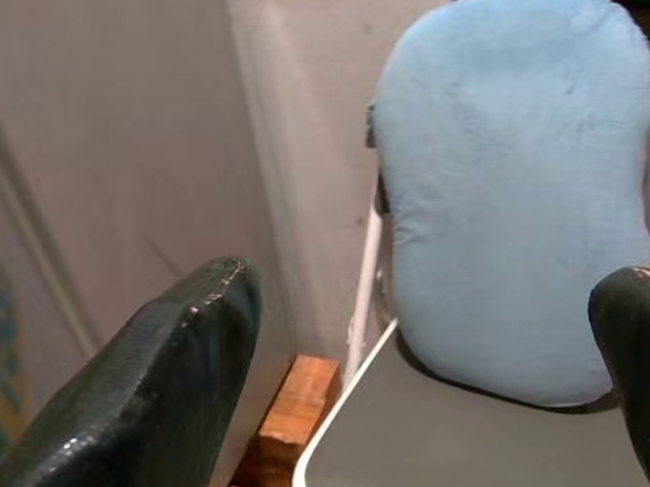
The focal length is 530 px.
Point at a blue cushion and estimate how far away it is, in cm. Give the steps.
Location: (516, 180)
Edge pixels: (385, 190), (643, 197)
Span in pixels = √((643 − 385)² + (197 − 190)²) = 258 px
Actual span ≈ 26.9 cm
Distance from the camera = focal length × actual span / span in pixels = 530 × 26.9 / 258 = 55.3 cm
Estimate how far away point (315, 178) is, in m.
0.851
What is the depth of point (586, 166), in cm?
52.3
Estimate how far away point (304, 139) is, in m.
0.824
